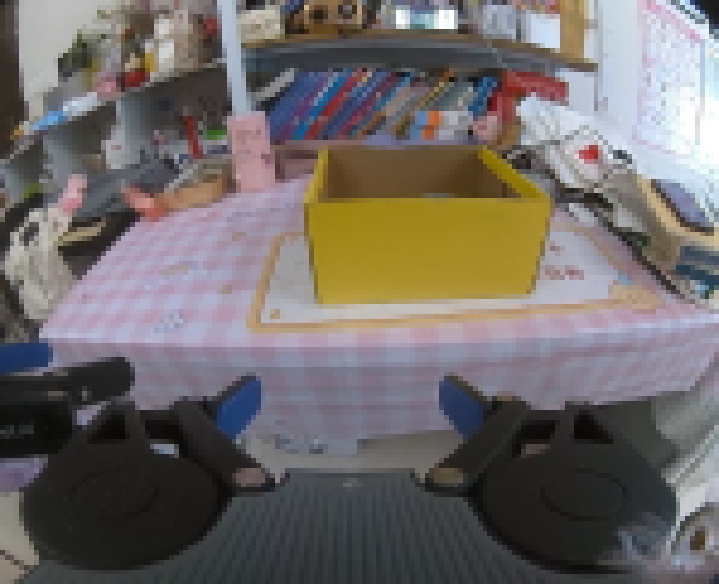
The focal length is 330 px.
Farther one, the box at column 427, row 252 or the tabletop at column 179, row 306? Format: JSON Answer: {"estimate": "tabletop"}
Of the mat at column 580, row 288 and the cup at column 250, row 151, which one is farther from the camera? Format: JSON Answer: {"estimate": "cup"}
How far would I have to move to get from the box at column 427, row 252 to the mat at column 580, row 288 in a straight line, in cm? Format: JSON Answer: {"estimate_cm": 21.4}
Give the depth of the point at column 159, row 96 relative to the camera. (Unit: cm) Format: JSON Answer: {"estimate_cm": 83.6}
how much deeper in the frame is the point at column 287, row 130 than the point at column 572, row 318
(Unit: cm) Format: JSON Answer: {"estimate_cm": 46.4}
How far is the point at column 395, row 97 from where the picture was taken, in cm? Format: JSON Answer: {"estimate_cm": 70.5}
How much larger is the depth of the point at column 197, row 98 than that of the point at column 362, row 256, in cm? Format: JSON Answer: {"estimate_cm": 49.5}
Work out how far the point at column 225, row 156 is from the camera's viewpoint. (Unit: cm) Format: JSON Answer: {"estimate_cm": 71.7}
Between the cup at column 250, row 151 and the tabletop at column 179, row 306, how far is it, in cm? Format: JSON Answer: {"estimate_cm": 35.4}
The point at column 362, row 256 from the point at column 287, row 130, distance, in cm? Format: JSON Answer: {"estimate_cm": 62.7}
